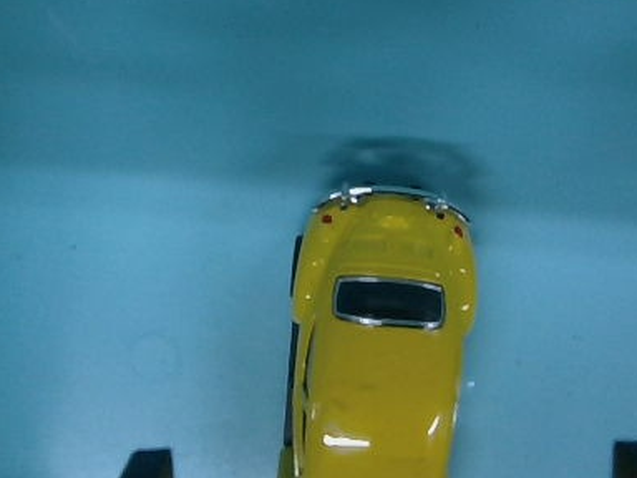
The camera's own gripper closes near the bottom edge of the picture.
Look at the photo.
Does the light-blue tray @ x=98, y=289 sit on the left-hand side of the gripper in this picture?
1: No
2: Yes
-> 2: Yes
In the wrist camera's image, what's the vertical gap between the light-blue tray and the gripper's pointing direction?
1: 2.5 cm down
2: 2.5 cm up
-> 2: 2.5 cm up
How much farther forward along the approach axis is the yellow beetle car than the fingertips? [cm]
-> 2.3 cm
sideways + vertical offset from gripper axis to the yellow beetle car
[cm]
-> 0.2 cm left / 0.8 cm up
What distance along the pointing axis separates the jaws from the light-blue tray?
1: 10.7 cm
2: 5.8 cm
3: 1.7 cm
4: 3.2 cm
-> 2: 5.8 cm
